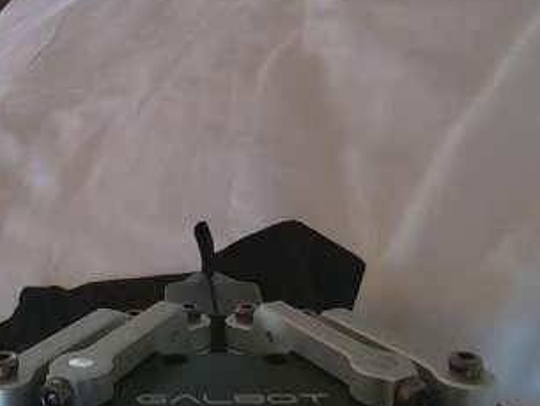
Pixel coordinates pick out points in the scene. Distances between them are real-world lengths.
point (50, 309) to point (326, 187) dist:
18.8 centimetres
point (493, 250) depth value:
32.6 centimetres
point (365, 93) distance to camera:
47.0 centimetres
point (278, 71) / point (420, 217) distance:
22.2 centimetres
point (326, 187) distance to camera:
41.6 centimetres
depth order point (50, 309) vs point (420, 217) - farther:
Point (50, 309)
point (278, 71) depth:
54.5 centimetres
depth to point (291, 39):
57.7 centimetres
